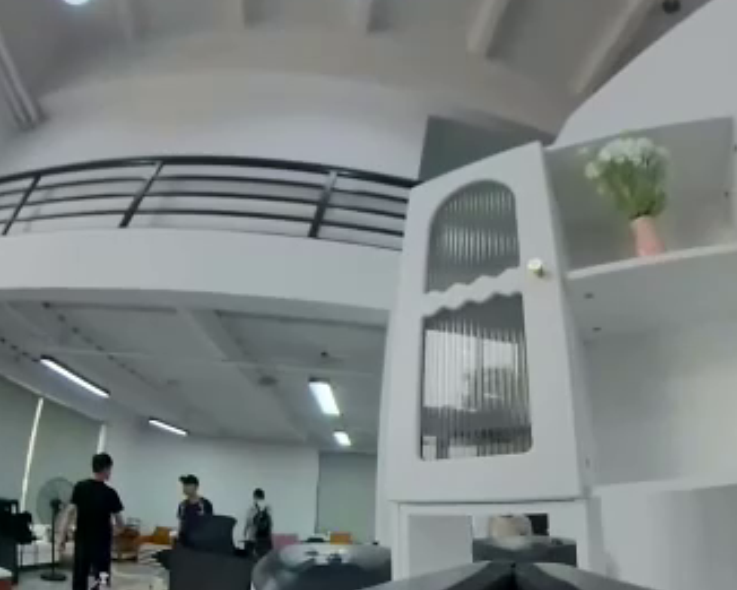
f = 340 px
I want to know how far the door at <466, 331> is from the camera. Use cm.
51.9
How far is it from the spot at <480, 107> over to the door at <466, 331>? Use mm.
3743
